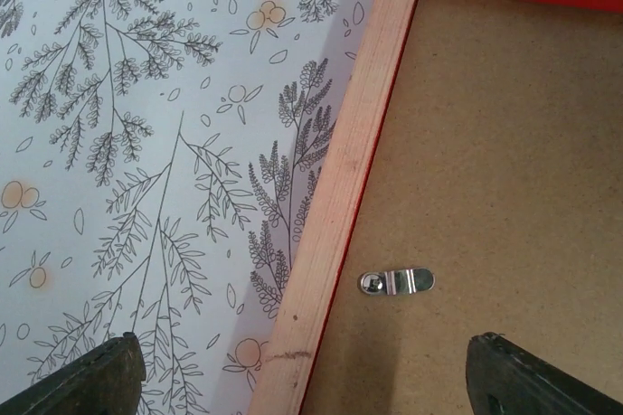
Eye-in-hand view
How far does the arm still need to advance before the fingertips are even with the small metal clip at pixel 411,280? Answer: about 3.4 centimetres
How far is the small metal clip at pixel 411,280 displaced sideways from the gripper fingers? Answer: right 3.5 centimetres
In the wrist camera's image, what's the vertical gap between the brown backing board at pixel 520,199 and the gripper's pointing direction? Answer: up 2.1 centimetres
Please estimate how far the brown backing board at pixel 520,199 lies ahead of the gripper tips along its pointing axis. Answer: about 5.0 centimetres
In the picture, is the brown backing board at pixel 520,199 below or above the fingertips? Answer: above
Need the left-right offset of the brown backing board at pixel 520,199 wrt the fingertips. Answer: right 7.3 centimetres
